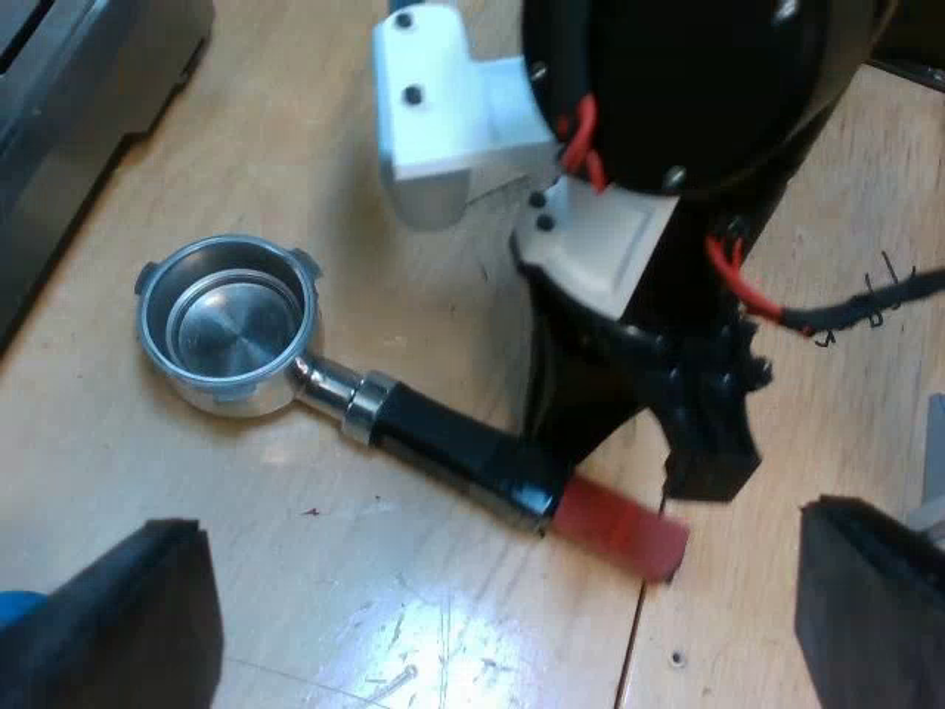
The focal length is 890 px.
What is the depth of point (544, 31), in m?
0.19
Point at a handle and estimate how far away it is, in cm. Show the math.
Position in the image: (499, 468)
Edges: (382, 404), (557, 502)
Apparent size = √((557 - 382)² + (502 - 404)²) = 201 px
Physical size ≈ 7.1 cm
Depth = focal length · physical size / apparent size = 890 · 7.1 / 201 = 31.4 cm
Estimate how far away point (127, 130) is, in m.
0.35
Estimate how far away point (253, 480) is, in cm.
32.4
